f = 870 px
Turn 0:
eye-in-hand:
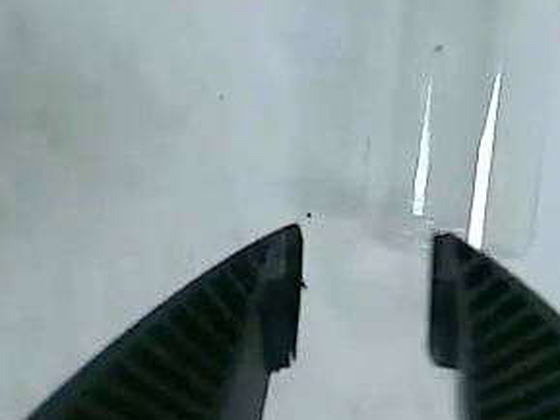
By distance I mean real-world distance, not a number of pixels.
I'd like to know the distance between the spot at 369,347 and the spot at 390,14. 3.5 inches.
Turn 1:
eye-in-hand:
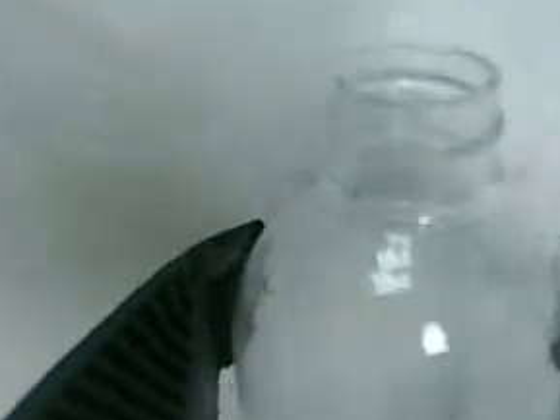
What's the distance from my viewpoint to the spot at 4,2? 4.7 inches.
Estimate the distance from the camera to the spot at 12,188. 5.1 inches.
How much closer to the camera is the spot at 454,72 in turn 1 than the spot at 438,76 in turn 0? 4.4 inches.
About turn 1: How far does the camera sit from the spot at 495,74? 4.5 inches.
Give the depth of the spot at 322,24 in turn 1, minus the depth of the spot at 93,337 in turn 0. -4.8 inches.
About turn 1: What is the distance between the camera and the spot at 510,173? 4.6 inches.
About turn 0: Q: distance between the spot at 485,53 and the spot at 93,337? 5.0 inches.
